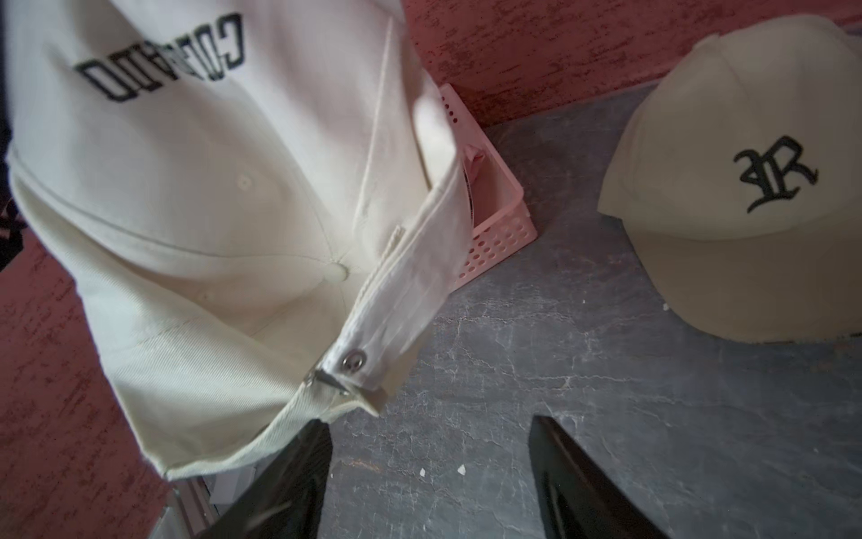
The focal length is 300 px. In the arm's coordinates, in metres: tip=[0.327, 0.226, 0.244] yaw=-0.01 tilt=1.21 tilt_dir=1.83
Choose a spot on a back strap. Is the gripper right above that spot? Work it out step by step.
Back strap: at (397, 303)
Spot straight below the gripper: (595, 487)
Error right in the image ~ 0.003 m
Error up in the image ~ 0.034 m
Image right, in the arm's axes = (cos(yaw), sin(yaw)) = (cos(-0.01), sin(-0.01)) = (1.000, -0.010)
Image up, in the arm's axes = (-sin(yaw), cos(yaw)) = (0.010, 1.000)
Move = error right * image right + error up * image up = 0.003 * (1.000, -0.010) + 0.034 * (0.010, 1.000) = (0.003, 0.034) m
Target = tip + move = (0.327, 0.226) + (0.003, 0.034) = (0.330, 0.260) m
Length of the move = sqrt(0.003**2 + 0.034**2) = 0.034 m
Lined up (within 0.02 m)? 0.034 >= 0.02, so no
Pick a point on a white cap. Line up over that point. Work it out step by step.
White cap: at (223, 195)
Spot straight below the gripper: (595, 487)
Error right in the image ~ -0.075 m
Error up in the image ~ 0.095 m
Image right, in the arm's axes = (cos(yaw), sin(yaw)) = (cos(-0.01), sin(-0.01)) = (1.000, -0.010)
Image up, in the arm's axes = (-sin(yaw), cos(yaw)) = (0.010, 1.000)
Move = error right * image right + error up * image up = -0.075 * (1.000, -0.010) + 0.095 * (0.010, 1.000) = (-0.074, 0.096) m
Target = tip + move = (0.327, 0.226) + (-0.074, 0.096) = (0.253, 0.322) m
Length of the move = sqrt((-0.074)**2 + 0.096**2) = 0.121 m
Lined up before the move (within 0.02 m)? 0.121 >= 0.02, so no
